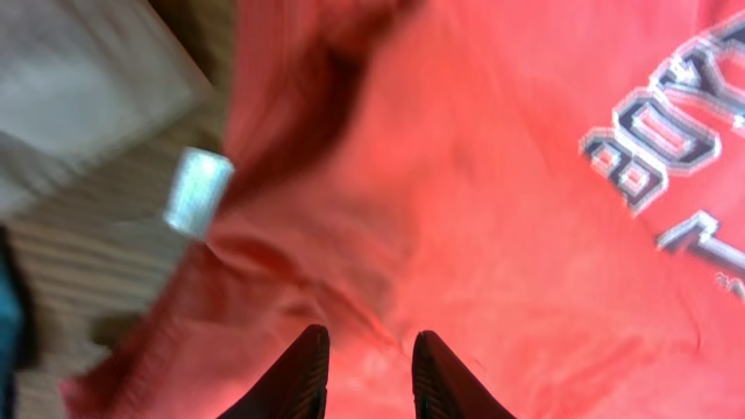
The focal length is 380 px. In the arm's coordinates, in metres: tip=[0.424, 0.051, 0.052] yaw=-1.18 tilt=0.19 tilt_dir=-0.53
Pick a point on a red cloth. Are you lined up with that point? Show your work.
Red cloth: pixel (420, 214)
Where the gripper would land: (350, 247)
Gap right in the picture ~ 0.027 m
Gap up in the picture ~ 0.011 m
Picture right, in the arm's axes = (cos(yaw), sin(yaw)) = (cos(-1.18), sin(-1.18)) = (0.381, -0.925)
Picture up, in the arm's axes = (-sin(yaw), cos(yaw)) = (0.925, 0.381)
Move = gap right * picture right + gap up * picture up = 0.027 * (0.381, -0.925) + 0.011 * (0.925, 0.381) = (0.020, -0.021) m
Target = tip + move = (0.424, 0.051) + (0.020, -0.021) = (0.444, 0.030) m
Distance to move = sqrt(0.020**2 + (-0.021)**2) = 0.029 m
Lined up (within 0.02 m)? 0.029 >= 0.02, so no
